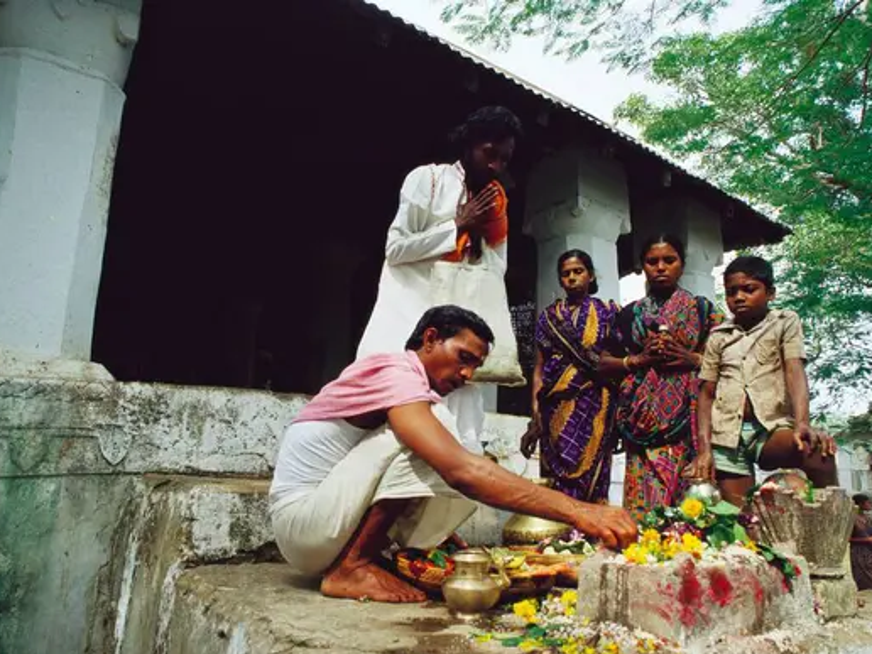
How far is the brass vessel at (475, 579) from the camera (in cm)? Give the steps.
Edges: (475, 547), (475, 619)
Actual size ≈ 21.8 cm
Size in pixels = 619 - 547 = 72 px
Focal length ≈ 650 px
Distance from the camera = focal length * actual size / size in pixels = 650 * 21.8 / 72 = 196.8 cm
